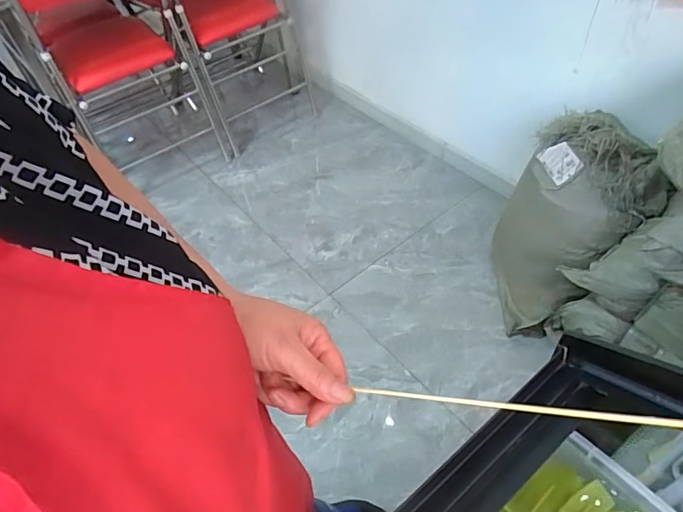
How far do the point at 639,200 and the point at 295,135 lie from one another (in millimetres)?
1456

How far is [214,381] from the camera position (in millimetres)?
227

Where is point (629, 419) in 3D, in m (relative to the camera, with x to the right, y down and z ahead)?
(0.160, 0.090, 0.258)

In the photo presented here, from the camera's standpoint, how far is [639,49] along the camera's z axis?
1.010 m

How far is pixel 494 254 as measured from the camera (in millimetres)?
1440

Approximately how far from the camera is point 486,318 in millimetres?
1382

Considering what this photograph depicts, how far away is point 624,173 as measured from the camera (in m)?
1.031

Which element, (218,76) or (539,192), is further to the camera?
(218,76)

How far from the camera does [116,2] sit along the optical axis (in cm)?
202.9

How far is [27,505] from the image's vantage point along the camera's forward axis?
132mm

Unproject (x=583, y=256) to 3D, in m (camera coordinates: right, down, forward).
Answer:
(0.573, 0.001, 1.117)

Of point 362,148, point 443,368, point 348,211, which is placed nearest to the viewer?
point 443,368

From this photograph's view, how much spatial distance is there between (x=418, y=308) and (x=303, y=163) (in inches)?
35.19

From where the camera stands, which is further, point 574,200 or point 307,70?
point 307,70

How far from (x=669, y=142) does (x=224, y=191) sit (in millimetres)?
1671

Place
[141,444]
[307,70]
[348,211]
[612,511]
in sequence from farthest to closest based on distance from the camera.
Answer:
1. [307,70]
2. [348,211]
3. [612,511]
4. [141,444]

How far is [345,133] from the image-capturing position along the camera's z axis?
2098 mm

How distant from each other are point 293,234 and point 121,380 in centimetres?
159.1

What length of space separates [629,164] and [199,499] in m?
1.124

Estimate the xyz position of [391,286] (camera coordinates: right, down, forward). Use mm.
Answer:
(163, 99, 1529)

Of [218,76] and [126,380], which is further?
[218,76]

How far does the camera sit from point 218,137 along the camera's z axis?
6.715ft

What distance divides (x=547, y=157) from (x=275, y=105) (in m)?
1.628
